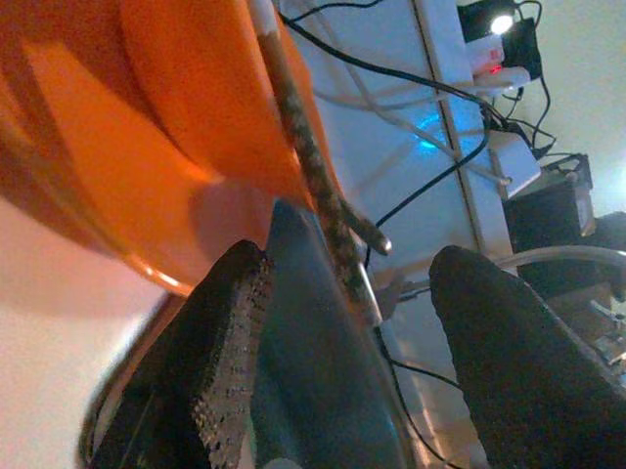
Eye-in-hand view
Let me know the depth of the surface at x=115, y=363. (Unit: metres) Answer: 0.117 metres
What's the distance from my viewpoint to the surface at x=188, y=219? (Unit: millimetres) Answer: 174 millimetres
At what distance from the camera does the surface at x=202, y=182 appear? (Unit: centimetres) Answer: 19.7 centimetres
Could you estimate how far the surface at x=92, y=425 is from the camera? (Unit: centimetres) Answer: 10.3 centimetres
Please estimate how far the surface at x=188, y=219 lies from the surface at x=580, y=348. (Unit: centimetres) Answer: 15.1 centimetres
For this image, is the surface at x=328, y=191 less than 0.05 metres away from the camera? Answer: no
